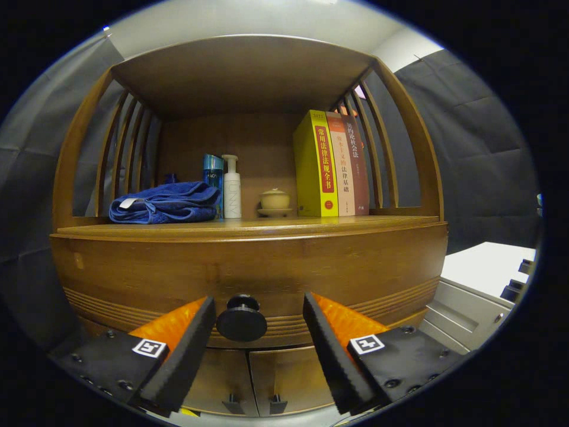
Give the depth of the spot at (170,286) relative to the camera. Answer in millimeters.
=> 161
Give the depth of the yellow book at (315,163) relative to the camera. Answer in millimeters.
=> 462
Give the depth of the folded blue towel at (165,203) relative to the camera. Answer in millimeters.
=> 285
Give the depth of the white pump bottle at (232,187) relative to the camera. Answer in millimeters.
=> 551
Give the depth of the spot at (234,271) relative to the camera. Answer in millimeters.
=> 173
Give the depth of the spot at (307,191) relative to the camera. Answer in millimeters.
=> 526
